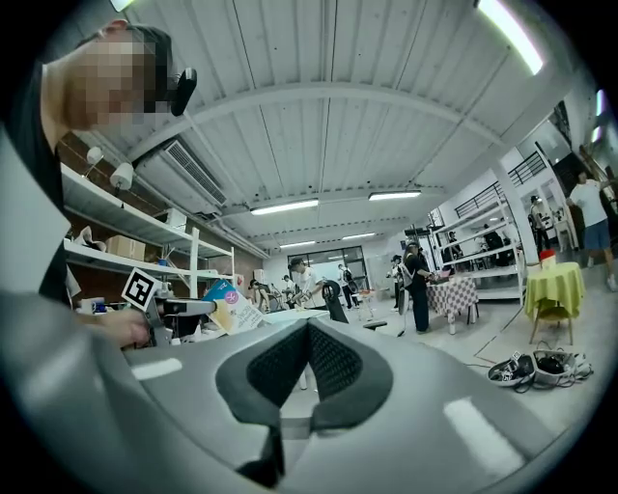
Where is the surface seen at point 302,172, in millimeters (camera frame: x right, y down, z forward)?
(-110, -1191, 2186)

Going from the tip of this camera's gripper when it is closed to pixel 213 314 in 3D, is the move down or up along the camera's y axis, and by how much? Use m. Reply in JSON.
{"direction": "down", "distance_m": 0.093}

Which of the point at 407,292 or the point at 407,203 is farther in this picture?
the point at 407,203

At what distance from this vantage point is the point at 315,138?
1608 millimetres

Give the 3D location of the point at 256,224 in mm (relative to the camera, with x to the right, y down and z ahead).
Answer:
(-1414, -586, 3717)

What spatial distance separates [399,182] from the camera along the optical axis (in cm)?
265.5

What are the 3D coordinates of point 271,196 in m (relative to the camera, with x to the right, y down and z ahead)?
(-0.733, -0.972, 2.694)

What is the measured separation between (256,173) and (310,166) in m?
0.843

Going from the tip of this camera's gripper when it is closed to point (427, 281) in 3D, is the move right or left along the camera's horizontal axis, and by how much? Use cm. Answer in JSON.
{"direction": "right", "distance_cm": 192.0}

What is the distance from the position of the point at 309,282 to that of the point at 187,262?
2.074m

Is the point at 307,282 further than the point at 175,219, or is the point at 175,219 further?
the point at 307,282

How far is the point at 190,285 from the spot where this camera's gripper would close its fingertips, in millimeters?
1890

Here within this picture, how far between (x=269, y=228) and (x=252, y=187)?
182.7cm

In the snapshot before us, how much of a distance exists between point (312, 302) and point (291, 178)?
205.4cm

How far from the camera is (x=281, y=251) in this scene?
5.118 metres

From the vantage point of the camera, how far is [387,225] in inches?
177.63

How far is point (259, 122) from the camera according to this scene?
1268 millimetres

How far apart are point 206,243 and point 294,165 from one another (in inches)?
67.33

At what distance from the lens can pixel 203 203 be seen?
193.0 centimetres

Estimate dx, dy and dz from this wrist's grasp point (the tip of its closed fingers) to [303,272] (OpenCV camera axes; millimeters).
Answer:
(-85, 356, 2127)

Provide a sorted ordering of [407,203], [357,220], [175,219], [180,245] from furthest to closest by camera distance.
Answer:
[357,220] → [407,203] → [180,245] → [175,219]

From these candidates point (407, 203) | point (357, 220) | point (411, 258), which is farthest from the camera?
point (357, 220)

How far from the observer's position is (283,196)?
274.6 cm

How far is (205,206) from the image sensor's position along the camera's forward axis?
203.0 cm

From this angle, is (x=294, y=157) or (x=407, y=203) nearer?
(x=294, y=157)

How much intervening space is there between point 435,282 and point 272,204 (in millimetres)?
3270

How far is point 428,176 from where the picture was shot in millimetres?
2416
